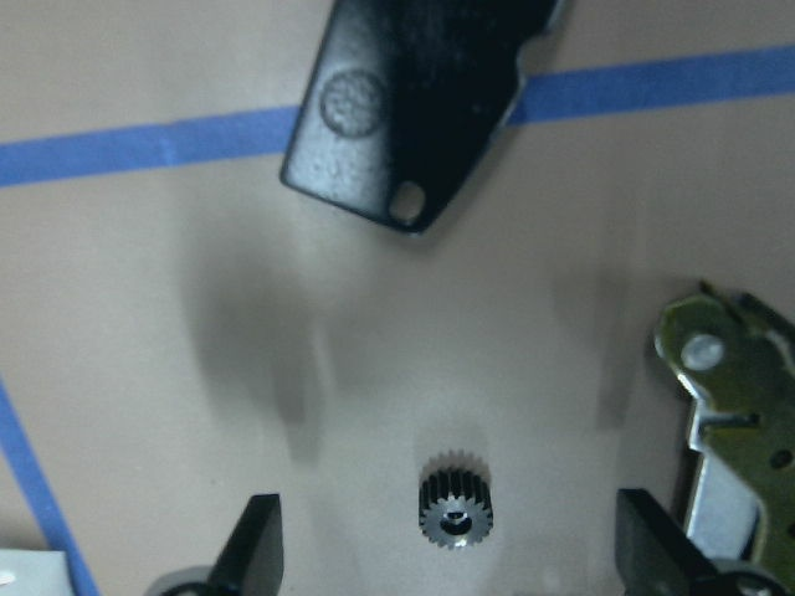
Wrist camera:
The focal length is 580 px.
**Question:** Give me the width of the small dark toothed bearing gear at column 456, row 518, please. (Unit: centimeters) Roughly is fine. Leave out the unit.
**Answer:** 2

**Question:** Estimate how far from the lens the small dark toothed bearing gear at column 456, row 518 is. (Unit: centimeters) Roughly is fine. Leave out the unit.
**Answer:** 17

